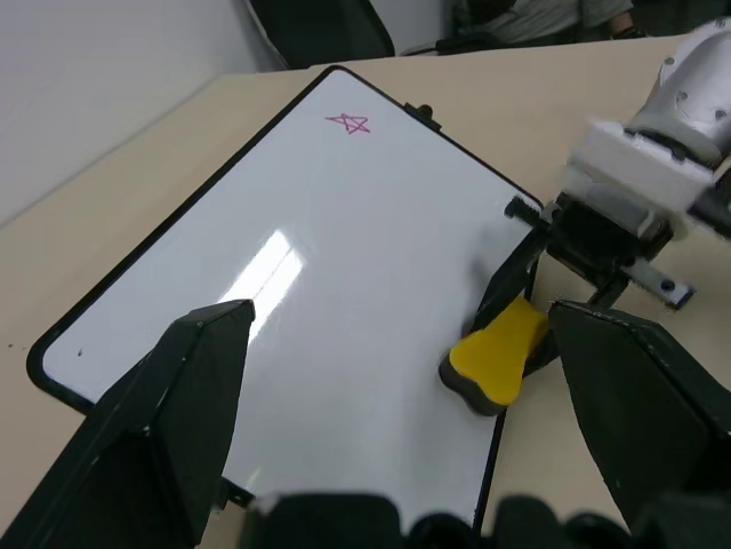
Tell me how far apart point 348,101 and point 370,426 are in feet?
0.73

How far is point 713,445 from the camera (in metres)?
0.06

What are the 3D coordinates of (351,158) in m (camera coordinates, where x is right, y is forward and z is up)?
(-0.009, 0.288, 0.075)

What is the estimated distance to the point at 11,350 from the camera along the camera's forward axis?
37.4cm

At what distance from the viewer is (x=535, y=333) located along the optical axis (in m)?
0.24

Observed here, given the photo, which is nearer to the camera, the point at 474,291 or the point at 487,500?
the point at 487,500

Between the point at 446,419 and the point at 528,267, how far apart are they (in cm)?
9.2

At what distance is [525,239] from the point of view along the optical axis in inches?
9.56

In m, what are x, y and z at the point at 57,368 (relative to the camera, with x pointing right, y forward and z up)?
(-0.115, 0.166, -0.034)

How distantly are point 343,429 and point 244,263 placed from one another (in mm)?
91

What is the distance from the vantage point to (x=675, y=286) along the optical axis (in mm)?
211

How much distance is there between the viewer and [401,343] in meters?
0.23

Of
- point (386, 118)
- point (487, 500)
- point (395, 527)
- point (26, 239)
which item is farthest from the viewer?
point (26, 239)

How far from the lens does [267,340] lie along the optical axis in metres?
0.21

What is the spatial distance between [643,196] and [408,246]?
13.0 centimetres

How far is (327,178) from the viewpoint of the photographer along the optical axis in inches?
10.66

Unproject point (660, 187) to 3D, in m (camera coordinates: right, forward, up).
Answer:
(0.108, 0.164, 0.033)

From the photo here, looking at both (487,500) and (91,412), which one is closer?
(91,412)

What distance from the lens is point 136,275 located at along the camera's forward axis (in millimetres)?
196

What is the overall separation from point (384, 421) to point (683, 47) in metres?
0.25

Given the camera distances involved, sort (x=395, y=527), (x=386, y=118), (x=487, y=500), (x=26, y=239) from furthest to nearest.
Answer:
(x=26, y=239)
(x=386, y=118)
(x=487, y=500)
(x=395, y=527)

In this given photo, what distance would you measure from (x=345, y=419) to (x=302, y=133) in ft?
0.58
